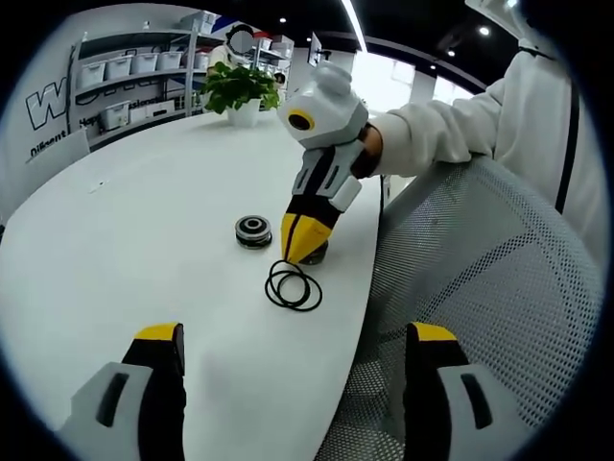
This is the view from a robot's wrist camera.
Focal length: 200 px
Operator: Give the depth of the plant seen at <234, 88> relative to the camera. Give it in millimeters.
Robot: Approximately 632 millimeters.
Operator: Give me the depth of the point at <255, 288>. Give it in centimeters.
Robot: The point at <255, 288> sits about 19.0 centimeters away.
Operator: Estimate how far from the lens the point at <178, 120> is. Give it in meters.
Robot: Its depth is about 0.922 meters.
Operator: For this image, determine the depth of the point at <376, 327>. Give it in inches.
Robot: Around 7.5 inches.
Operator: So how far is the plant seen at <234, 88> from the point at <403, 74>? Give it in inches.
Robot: About 220.1 inches apart.
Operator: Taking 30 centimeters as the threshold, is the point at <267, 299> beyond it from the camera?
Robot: no
